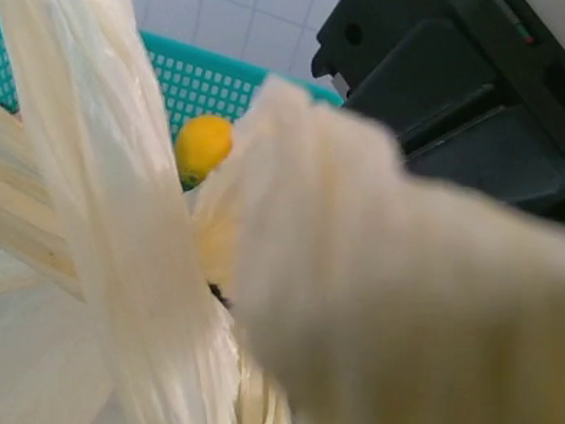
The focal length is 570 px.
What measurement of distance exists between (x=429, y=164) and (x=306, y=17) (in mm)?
626

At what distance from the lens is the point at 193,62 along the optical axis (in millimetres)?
577

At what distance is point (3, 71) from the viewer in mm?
523

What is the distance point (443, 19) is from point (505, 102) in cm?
2.2

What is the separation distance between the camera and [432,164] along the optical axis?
4.44 inches

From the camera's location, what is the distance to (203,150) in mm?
529

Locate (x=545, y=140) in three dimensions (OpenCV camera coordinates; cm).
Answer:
(5.1, -1.4, 10.8)

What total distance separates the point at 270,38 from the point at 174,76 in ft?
0.61

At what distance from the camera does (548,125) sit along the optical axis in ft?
0.36

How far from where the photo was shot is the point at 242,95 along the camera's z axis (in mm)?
587

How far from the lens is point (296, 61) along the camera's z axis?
0.73 meters

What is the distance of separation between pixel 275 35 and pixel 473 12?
628 mm

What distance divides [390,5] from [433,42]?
0.078 feet

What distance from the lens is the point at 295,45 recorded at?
2.349 feet

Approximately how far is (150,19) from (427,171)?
718mm

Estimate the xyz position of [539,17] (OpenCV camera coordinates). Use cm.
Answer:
(5.9, -4.5, 12.8)

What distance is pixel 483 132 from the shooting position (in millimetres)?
111

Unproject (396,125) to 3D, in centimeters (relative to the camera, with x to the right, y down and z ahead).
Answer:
(2.3, -1.8, 11.4)
